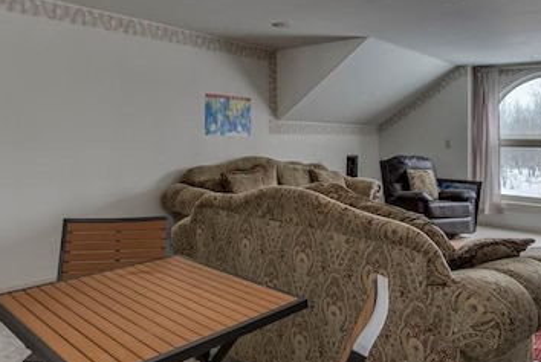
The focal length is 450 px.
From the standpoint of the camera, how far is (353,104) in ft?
20.4

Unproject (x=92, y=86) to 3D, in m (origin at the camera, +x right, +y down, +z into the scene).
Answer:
(-1.57, -0.85, 3.92)

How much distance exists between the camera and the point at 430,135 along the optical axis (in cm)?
688

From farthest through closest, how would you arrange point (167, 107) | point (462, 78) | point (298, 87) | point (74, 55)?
point (462, 78) → point (298, 87) → point (167, 107) → point (74, 55)

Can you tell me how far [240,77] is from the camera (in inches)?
207

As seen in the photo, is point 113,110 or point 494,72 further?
point 494,72

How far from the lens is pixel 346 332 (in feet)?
5.92

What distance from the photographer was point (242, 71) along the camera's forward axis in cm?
528

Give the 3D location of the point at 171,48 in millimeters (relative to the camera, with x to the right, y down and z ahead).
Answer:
(-1009, -1375, 4510)

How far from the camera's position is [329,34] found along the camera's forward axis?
4.69m

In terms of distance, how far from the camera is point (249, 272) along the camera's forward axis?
216 cm

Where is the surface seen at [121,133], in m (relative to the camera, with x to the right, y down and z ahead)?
(-1.39, -0.45, 4.17)

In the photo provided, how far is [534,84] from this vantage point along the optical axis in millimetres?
6083

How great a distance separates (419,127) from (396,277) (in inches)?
230

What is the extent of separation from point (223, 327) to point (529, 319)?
1.04 m

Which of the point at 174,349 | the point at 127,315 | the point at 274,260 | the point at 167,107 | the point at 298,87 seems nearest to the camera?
the point at 174,349

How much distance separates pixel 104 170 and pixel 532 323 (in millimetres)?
3515

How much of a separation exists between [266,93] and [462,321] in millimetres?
4481

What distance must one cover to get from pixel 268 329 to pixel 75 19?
3.12 m

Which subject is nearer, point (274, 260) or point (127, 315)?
point (127, 315)

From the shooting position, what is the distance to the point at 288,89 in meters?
5.59

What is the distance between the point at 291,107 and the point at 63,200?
9.55 feet

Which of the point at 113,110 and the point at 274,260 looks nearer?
the point at 274,260
